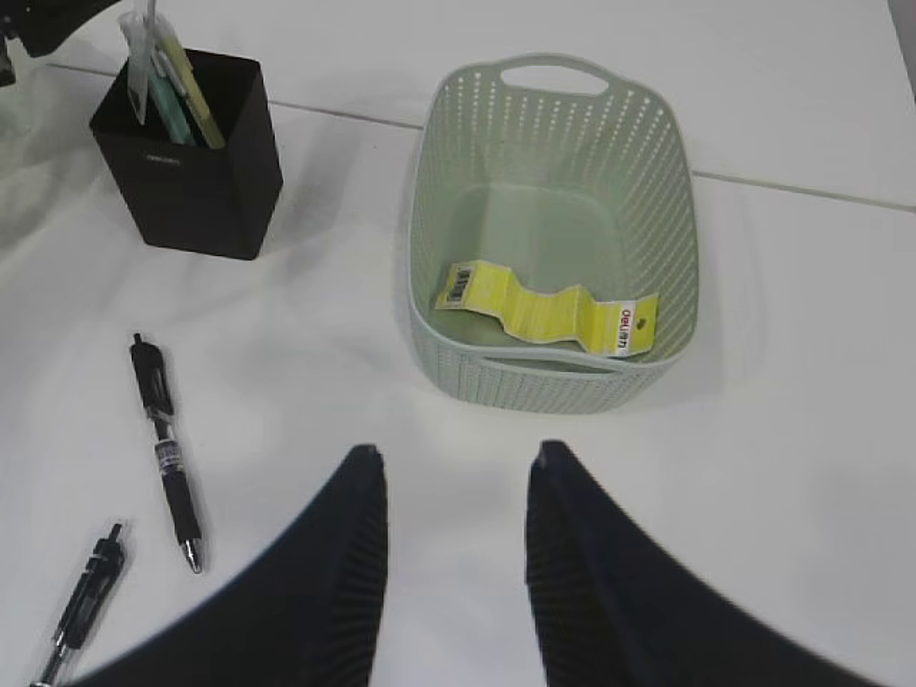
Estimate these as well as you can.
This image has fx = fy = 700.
**Question:** Answer left or right: which side of the basket at column 561, row 186 is the hand on in the photo?
**Answer:** left

**Question:** Is the pen holder at column 198, row 199 farther from the gripper's fingertips than 600 mm, taking the shortest straight path? Answer yes or no.
**Answer:** No.

**Question:** Looking at the picture, is the yellow waste paper at column 616, row 328 to the right or to the left of the fingertips?
**Answer:** right

**Question:** Vertically in the frame, which direction is the basket at column 561, row 186 from the yellow waste paper at column 616, row 328: down or up?
**Answer:** up

